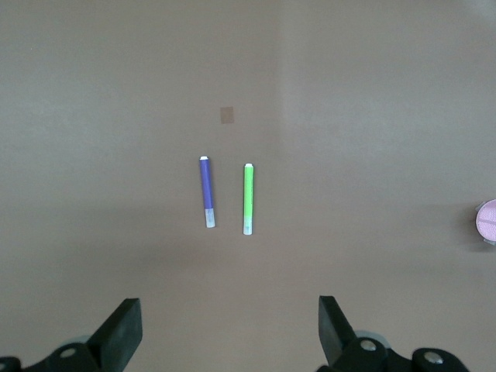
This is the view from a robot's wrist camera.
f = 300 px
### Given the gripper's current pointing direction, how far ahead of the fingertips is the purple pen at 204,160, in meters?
0.39 m.

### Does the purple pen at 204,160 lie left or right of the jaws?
Left, no doubt.

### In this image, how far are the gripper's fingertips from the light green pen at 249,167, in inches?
Roughly 16 in.

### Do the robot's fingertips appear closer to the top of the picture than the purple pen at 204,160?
No.

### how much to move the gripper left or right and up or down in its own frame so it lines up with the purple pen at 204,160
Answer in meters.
It's 0.07 m left and 0.08 m up in the gripper's frame.

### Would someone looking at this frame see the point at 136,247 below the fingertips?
No.

